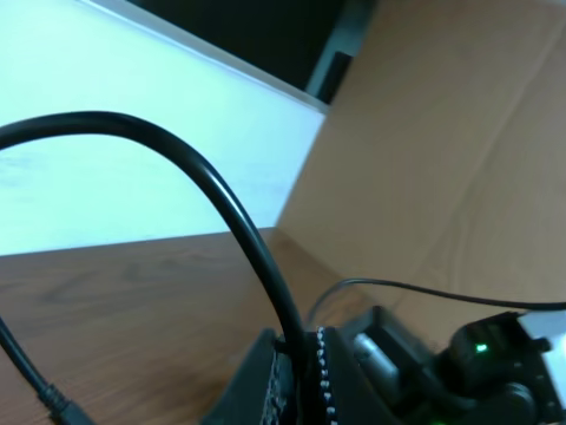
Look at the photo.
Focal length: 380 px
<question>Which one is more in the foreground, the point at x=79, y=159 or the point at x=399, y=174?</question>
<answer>the point at x=79, y=159</answer>
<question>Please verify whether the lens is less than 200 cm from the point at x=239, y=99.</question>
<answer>yes</answer>
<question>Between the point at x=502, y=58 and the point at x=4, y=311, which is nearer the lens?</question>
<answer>the point at x=4, y=311</answer>
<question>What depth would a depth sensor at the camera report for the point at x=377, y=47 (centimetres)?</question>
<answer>~95.2 cm</answer>
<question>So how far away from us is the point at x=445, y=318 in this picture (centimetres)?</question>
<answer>~89.9 cm</answer>
